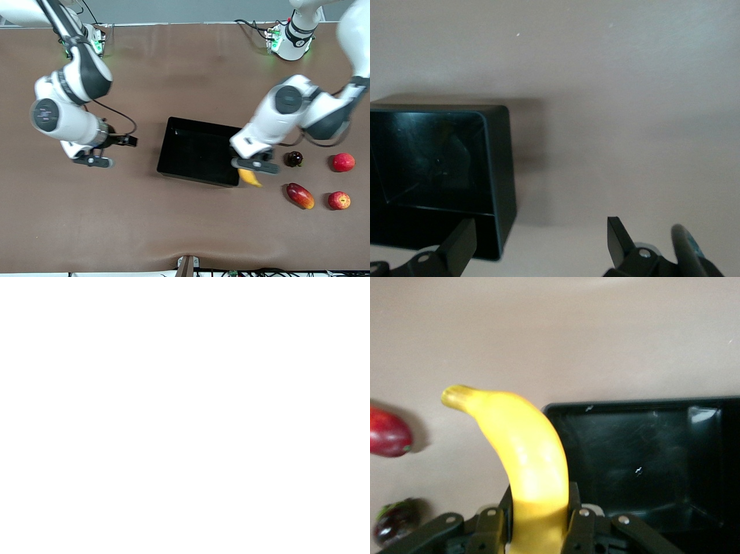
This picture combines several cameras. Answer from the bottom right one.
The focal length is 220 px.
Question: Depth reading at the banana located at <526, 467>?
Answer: 5.0in

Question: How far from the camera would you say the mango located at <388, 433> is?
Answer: 12.4in

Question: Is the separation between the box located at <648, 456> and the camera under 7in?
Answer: no

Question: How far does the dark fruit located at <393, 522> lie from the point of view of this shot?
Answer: 12.7in

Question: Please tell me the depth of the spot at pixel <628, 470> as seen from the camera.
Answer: 15.1in

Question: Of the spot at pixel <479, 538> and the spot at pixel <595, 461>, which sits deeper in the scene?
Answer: the spot at pixel <595, 461>

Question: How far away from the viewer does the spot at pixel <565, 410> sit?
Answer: 14.5in

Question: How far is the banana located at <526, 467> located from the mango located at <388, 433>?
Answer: 11.5in

